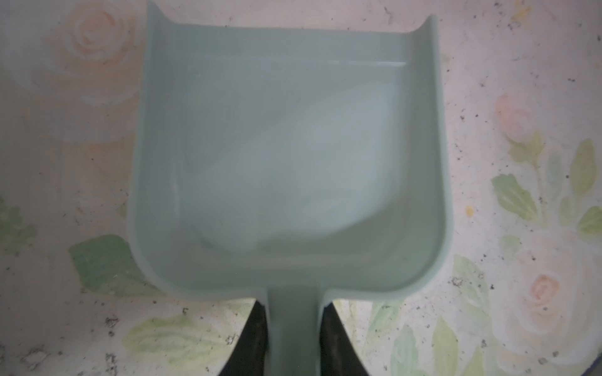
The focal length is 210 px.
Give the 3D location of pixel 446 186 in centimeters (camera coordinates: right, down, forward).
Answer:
(11.2, 0.4, 15.4)

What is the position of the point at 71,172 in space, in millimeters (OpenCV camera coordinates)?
(-125, -4, 119)

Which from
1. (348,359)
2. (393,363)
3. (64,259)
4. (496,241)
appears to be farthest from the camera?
(496,241)

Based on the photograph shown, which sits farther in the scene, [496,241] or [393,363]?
[496,241]

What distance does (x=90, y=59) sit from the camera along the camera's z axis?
12.3cm

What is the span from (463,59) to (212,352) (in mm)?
270

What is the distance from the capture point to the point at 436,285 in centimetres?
15.8

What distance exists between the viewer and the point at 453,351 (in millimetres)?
158

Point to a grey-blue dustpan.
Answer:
(293, 155)

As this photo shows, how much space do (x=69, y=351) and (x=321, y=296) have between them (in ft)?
0.47

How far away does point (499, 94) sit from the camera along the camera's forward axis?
17.7cm

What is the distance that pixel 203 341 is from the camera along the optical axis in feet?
0.42

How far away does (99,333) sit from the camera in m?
0.12

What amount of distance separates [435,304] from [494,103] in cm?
16.0

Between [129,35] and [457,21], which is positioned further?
[457,21]

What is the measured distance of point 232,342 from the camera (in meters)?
0.13

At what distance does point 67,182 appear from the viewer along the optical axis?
118mm

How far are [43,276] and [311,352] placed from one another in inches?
5.78
